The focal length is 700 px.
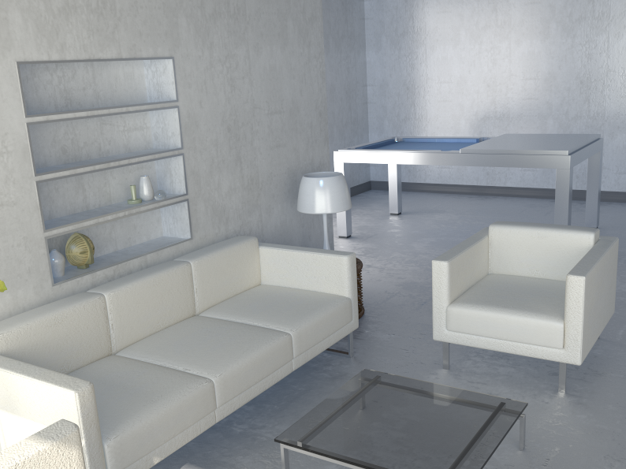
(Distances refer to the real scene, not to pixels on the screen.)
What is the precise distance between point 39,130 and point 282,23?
181 cm

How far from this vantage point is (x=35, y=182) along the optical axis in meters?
3.05

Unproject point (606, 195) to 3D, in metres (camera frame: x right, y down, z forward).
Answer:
(3.14, -0.41, 7.52)

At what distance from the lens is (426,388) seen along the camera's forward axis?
10.0 feet

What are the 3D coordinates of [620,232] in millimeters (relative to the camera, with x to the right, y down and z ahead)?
(2739, -20, 6242)

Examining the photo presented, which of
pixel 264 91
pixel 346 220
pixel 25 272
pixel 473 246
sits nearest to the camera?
pixel 25 272

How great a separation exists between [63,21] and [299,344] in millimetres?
1819

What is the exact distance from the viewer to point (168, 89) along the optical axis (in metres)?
3.74

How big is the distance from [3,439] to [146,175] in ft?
5.25

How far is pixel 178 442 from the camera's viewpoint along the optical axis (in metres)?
2.73

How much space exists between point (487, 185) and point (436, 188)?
2.11 feet

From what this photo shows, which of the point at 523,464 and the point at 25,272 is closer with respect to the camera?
the point at 523,464

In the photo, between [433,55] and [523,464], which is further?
[433,55]

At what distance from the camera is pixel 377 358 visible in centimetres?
386

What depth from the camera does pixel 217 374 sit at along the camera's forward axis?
2.91 meters

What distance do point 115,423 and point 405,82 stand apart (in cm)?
674

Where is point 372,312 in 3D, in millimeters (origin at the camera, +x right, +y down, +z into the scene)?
(391, 513, 4580)

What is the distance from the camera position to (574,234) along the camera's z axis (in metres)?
3.73

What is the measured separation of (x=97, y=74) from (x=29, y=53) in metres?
0.58

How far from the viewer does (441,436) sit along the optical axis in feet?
8.71

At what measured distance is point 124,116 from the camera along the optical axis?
372cm

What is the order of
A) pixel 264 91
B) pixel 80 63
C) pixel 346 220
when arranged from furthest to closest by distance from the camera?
pixel 346 220 → pixel 264 91 → pixel 80 63

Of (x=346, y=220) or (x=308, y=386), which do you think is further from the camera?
(x=346, y=220)
